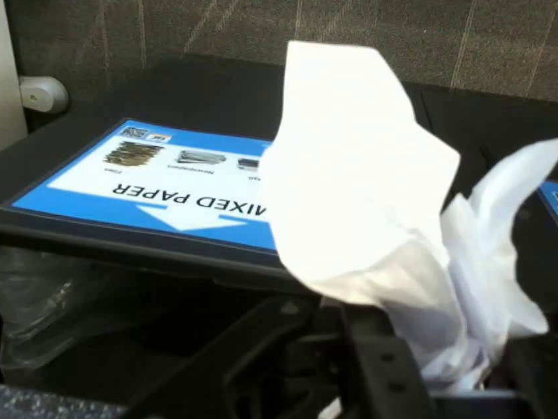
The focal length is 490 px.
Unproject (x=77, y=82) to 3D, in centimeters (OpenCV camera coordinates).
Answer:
(-43.0, -27.2, 106.6)

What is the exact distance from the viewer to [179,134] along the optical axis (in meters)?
0.57

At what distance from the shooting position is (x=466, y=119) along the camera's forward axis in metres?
0.72

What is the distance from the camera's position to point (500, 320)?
0.374 feet

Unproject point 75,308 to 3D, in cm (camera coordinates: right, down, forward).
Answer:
(-20.6, 10.1, 50.3)

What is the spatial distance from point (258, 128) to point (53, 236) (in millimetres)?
297

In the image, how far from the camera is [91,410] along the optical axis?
0.748 ft

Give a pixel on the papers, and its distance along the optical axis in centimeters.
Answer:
(357, 165), 13.5 centimeters

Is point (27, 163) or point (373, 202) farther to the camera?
point (27, 163)

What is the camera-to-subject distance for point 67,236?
0.38 metres

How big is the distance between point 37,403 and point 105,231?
0.17 metres

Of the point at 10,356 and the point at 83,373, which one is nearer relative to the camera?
the point at 10,356

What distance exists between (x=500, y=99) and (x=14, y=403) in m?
0.87

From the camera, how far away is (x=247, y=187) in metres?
0.46

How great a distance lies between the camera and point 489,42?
86.8 centimetres

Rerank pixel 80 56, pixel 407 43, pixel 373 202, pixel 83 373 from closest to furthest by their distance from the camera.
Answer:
pixel 373 202 → pixel 83 373 → pixel 407 43 → pixel 80 56

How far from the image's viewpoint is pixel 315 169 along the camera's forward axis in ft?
0.45

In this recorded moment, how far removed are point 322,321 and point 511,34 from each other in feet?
2.97
